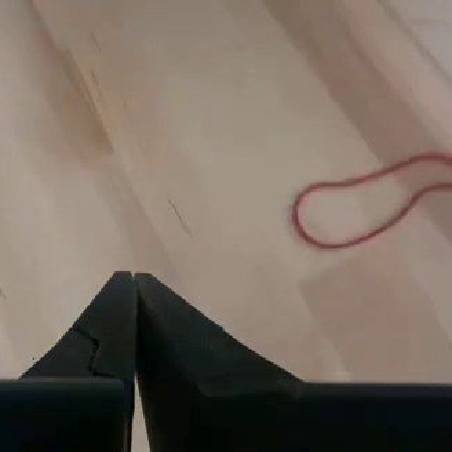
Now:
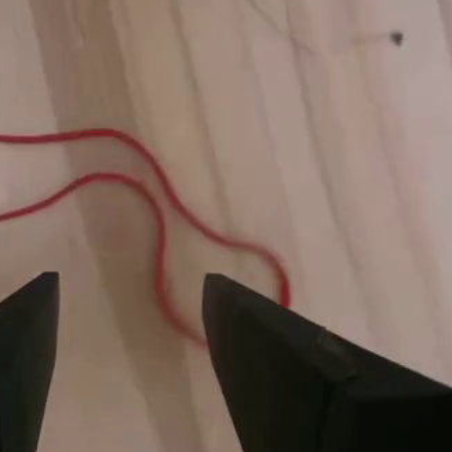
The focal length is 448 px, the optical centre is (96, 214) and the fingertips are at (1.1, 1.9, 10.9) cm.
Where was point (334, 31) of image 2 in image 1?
out of view
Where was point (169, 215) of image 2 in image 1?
out of view
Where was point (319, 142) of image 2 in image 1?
out of view
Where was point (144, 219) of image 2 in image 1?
out of view
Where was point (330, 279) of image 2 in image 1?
out of view
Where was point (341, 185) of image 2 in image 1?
out of view
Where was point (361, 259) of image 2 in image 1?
out of view
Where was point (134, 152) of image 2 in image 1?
[448, 165]
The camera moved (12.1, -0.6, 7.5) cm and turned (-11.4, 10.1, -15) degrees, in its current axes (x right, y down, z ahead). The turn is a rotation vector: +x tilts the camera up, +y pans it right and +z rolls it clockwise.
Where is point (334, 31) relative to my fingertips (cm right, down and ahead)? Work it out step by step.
Same point in image 1: out of view, so can't triangulate
Estimated depth ≈ 15.9 cm
Right of the camera = (x - centre x) × depth / focal length = (334 - 96) × 15.9 / 448 = 8.4 cm
Down from the camera = (y - centre y) × depth / focal length = (31 - 214) × 15.9 / 448 = -6.5 cm
Offset = (right, down, depth) - fingertips = (8.4, -6.5, 15.9) - (1.1, 1.9, 10.9) = (7.3, -8.4, 5.0) cm
Is that point where the fingertips would close? no
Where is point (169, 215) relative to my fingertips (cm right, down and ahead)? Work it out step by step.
Same point in image 1: out of view, so can't triangulate
Estimated depth ≈ 15.4 cm
Right of the camera = (x - centre x) × depth / focal length = (169 - 96) × 15.4 / 448 = 2.5 cm
Down from the camera = (y - centre y) × depth / focal length = (215 - 214) × 15.4 / 448 = 0.0 cm
Offset = (right, down, depth) - fingertips = (2.5, 0.0, 15.4) - (1.1, 1.9, 10.9) = (1.4, -1.9, 4.5) cm
Is that point where the fingertips would close? no
